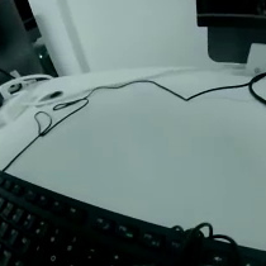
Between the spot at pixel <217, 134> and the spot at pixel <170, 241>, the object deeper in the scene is the spot at pixel <217, 134>.
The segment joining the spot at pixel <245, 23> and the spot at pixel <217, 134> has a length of 15.0 cm.
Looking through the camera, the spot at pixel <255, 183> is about 15.3 cm away.
